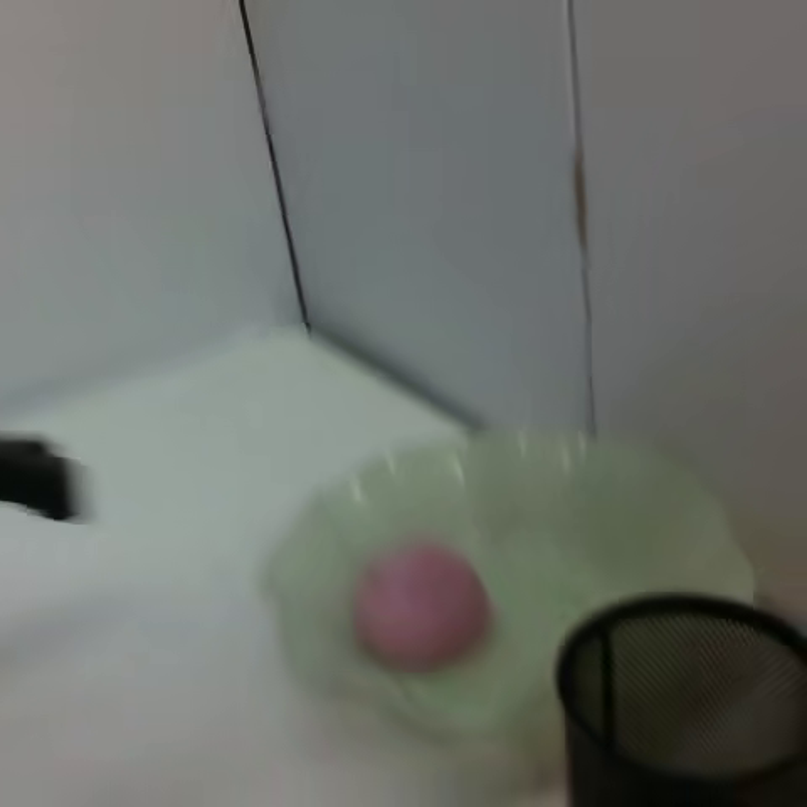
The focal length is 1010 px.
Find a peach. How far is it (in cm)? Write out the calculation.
Pixel: (421, 606)
Edge pixels: (359, 639), (478, 580)
Span in the image = √((478 − 359)² + (639 − 580)²) = 133 px
Real span ≈ 6.3 cm
Depth = focal length × real span ÷ span in the image = 1010 × 6.3 ÷ 133 = 47.8 cm
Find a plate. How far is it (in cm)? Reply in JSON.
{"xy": [639, 522], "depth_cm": 50.4}
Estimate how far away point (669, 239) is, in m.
0.450
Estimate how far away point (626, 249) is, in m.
0.479
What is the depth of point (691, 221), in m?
0.434
